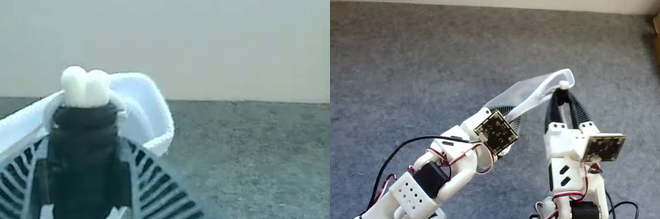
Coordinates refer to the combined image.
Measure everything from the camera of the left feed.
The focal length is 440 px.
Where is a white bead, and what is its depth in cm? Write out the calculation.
Position in the image: (80, 85)
Edge pixels: (62, 87), (110, 87)
Size in the image = 110 − 62 = 48 px
Real size ≈ 1.2 cm
Depth = focal length × real size / size in the image = 440 × 1.2 / 48 = 11.0 cm
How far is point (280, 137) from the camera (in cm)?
45.9
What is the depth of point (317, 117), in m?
0.49
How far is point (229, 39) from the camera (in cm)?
50.2
